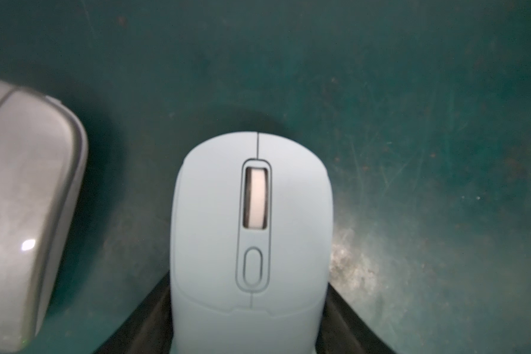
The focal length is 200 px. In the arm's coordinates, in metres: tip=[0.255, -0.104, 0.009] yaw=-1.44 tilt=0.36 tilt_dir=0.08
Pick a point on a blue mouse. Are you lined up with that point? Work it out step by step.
Blue mouse: pixel (252, 213)
Going straight down, the gripper lands at: (242, 283)
Error right in the image ≈ 0.002 m
Error up in the image ≈ 0.041 m
Image right, in the arm's axes = (cos(yaw), sin(yaw)) = (cos(-1.44), sin(-1.44)) = (0.130, -0.991)
Image up, in the arm's axes = (-sin(yaw), cos(yaw)) = (0.991, 0.130)
Move = error right × image right + error up × image up = 0.002 × (0.130, -0.991) + 0.041 × (0.991, 0.130) = (0.041, 0.003) m
New position = tip + move = (0.255, -0.104) + (0.041, 0.003) = (0.296, -0.101) m
Length of the move = √(0.041² + 0.003²) = 0.041 m
Lined up (within 0.02 m)? 0.041 ≥ 0.02, so no
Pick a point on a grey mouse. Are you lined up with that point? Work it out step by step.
Grey mouse: pixel (12, 213)
Going straight down, the gripper lands at: (242, 283)
Error right in the image ≈ -0.080 m
Error up in the image ≈ 0.040 m
Image right, in the arm's axes = (cos(yaw), sin(yaw)) = (cos(-1.44), sin(-1.44)) = (0.130, -0.991)
Image up, in the arm's axes = (-sin(yaw), cos(yaw)) = (0.991, 0.130)
Move = error right × image right + error up × image up = -0.080 × (0.130, -0.991) + 0.040 × (0.991, 0.130) = (0.029, 0.084) m
New position = tip + move = (0.255, -0.104) + (0.029, 0.084) = (0.284, -0.020) m
Length of the move = √(0.029² + 0.084²) = 0.089 m
Lined up (within 0.02 m)? 0.089 ≥ 0.02, so no
